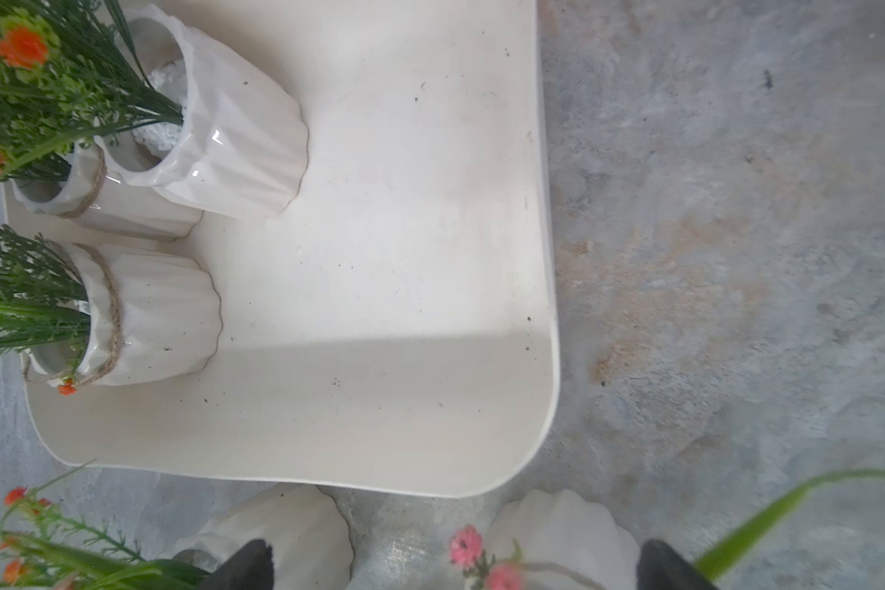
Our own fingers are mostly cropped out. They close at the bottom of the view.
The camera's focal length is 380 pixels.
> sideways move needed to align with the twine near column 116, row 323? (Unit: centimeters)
Left by 20.8 centimeters.
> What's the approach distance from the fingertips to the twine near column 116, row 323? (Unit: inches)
5.8 inches.
